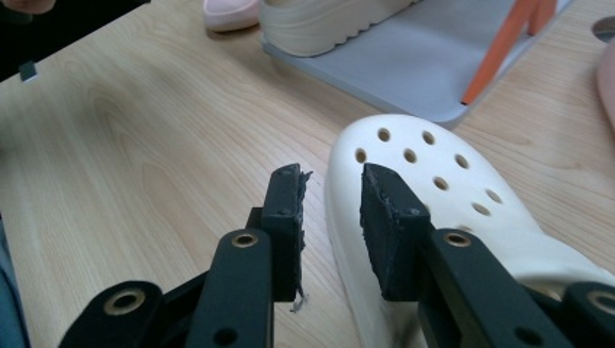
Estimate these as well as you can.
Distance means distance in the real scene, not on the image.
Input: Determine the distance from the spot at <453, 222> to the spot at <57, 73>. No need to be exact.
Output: Approximately 52 cm.
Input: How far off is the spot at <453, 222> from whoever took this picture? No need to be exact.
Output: Looks like 12 cm.
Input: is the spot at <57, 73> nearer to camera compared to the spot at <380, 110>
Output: No.
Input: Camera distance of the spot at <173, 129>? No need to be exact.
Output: Depth: 31 cm.
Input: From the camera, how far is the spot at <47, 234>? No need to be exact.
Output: That's 27 cm.
